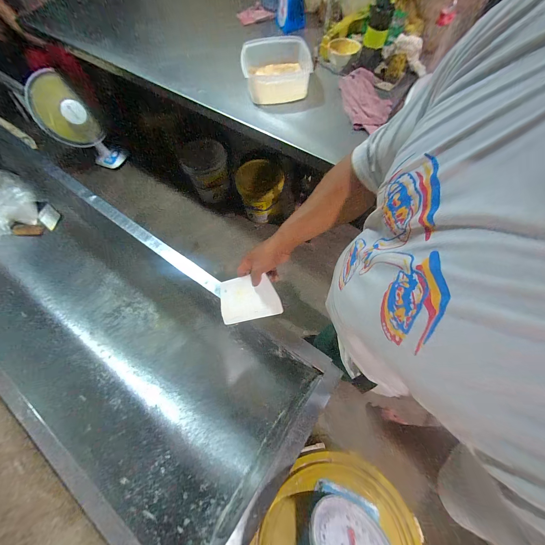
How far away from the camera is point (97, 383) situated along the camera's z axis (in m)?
0.734

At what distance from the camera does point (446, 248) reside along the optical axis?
18.9 centimetres

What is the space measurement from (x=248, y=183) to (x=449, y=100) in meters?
1.177

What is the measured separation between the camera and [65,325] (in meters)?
0.855

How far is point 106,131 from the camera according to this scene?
169.3 centimetres

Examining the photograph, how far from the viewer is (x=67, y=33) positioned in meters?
1.086

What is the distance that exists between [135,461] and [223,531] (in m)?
0.267

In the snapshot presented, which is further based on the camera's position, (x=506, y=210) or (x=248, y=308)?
(x=248, y=308)

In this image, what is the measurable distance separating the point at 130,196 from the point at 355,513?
82.72 inches

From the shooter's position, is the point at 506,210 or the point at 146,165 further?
the point at 146,165

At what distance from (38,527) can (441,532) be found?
109.1 cm

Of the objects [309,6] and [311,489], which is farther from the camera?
[309,6]

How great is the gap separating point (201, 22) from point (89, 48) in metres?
0.553

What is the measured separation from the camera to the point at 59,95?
4.858 feet

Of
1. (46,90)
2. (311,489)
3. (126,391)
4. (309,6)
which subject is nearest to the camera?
(311,489)

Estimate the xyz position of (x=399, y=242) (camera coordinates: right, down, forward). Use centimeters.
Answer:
(13.6, -3.2, 24.6)

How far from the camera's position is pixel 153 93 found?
108.7 centimetres

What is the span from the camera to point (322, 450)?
0.677 m

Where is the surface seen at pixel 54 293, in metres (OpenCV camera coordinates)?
(-0.865, 0.082, 0.916)

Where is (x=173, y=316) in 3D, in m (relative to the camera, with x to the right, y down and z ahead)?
(-0.379, 0.169, 0.884)

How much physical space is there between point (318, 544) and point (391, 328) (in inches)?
24.53

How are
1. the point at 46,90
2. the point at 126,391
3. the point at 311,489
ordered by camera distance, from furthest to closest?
the point at 46,90 → the point at 126,391 → the point at 311,489

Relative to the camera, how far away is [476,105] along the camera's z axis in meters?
0.186
